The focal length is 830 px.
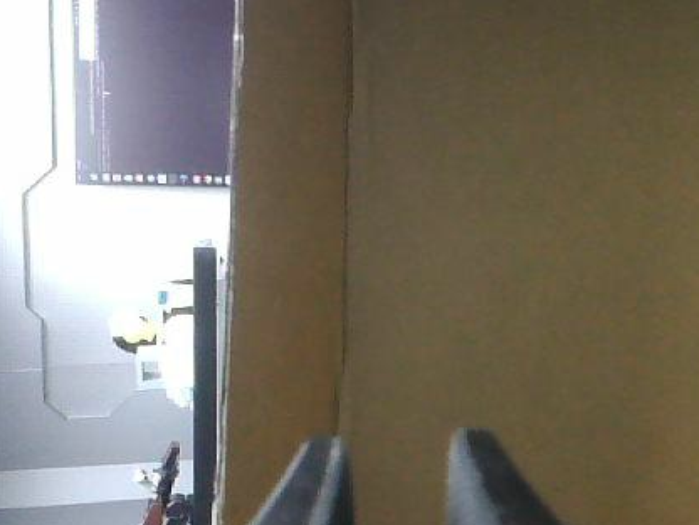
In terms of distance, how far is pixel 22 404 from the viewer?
543.3 cm

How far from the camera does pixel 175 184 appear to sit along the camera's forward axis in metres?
5.467

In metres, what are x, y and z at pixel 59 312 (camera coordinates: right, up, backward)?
(-1.840, -0.318, -5.406)

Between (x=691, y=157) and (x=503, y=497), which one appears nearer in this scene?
(x=503, y=497)

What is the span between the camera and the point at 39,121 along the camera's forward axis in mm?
5124

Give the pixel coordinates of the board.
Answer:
[597,253]

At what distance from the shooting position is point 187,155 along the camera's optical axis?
17.895 ft

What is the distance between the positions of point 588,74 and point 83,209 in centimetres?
542.4

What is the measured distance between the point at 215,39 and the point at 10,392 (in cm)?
260.1

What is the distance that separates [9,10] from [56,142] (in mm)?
781

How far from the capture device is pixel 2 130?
509.1 cm

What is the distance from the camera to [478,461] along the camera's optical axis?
0.340 ft

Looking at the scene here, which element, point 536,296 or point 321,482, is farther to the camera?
point 536,296

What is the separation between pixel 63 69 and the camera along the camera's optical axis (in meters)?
5.185

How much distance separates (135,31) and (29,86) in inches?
28.72

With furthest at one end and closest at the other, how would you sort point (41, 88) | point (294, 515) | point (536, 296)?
point (41, 88) → point (536, 296) → point (294, 515)

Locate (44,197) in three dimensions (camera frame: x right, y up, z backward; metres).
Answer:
(-1.886, 0.400, -5.289)

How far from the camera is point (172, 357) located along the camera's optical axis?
2449mm
